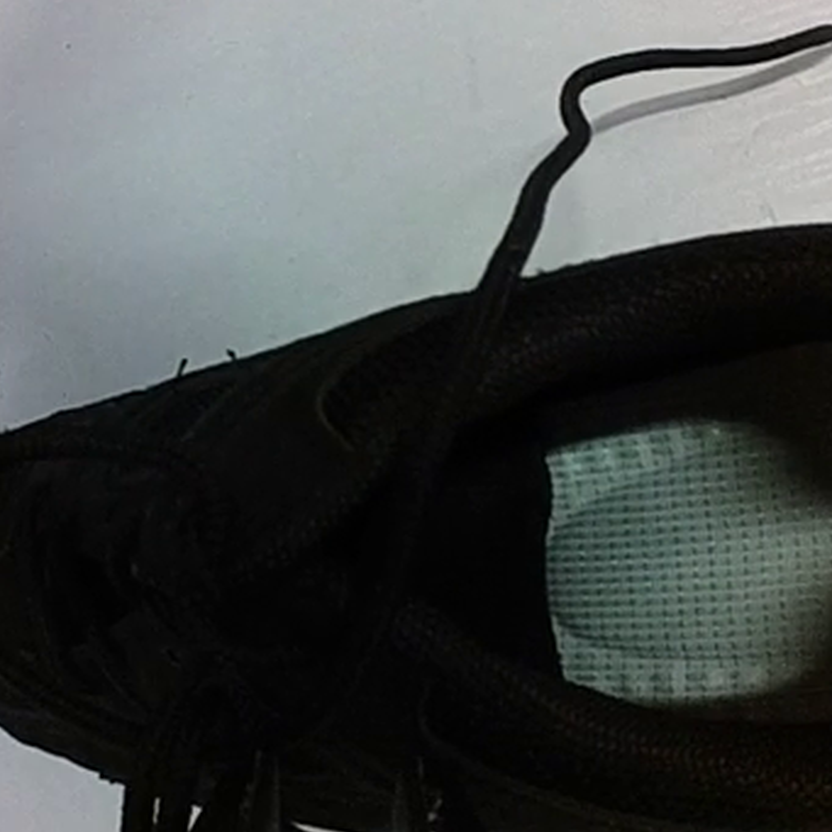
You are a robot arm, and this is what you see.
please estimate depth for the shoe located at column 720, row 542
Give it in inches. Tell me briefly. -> 4.7 inches.
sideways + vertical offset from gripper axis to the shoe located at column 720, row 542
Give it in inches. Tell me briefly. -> About 2.3 inches to the right and 0.5 inches up.
